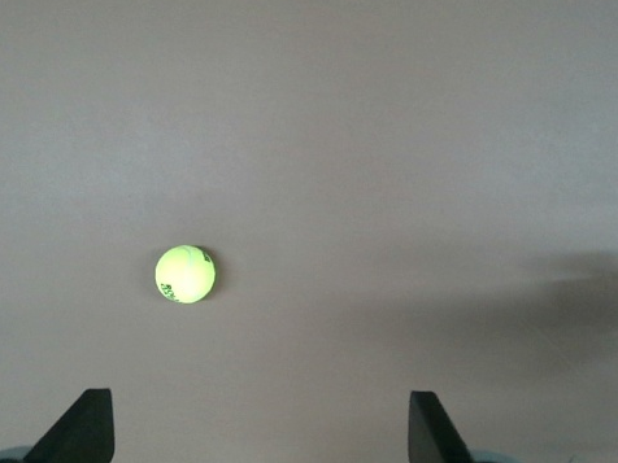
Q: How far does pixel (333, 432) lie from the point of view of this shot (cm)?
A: 64.1 centimetres.
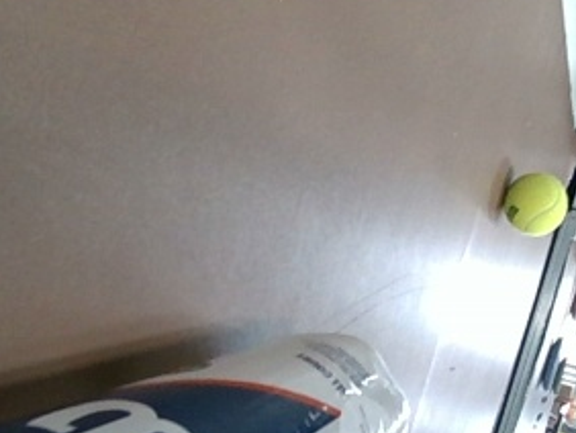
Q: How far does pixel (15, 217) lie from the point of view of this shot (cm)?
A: 19.3 centimetres.
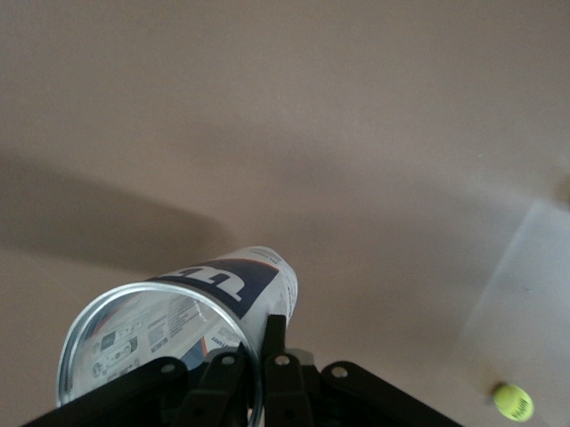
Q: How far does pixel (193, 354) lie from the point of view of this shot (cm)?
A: 20.7 centimetres.
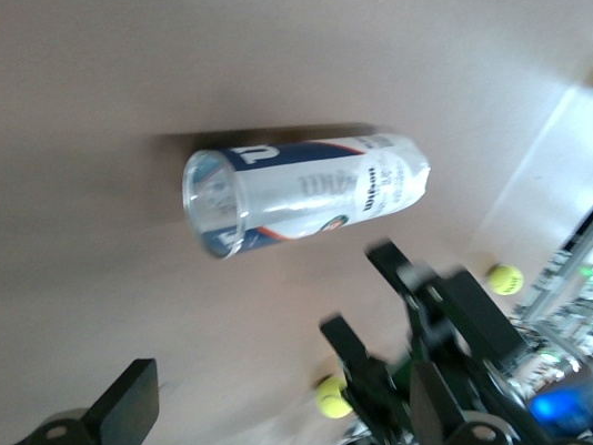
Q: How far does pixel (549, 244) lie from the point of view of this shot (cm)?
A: 123.5 centimetres.
